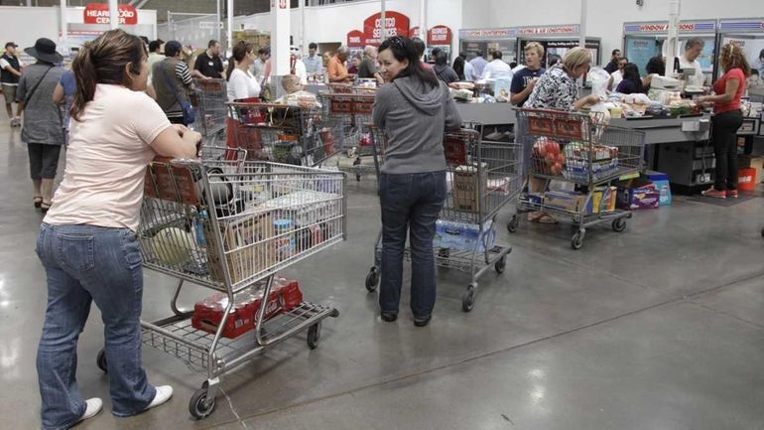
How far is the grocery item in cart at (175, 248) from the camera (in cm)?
319.3
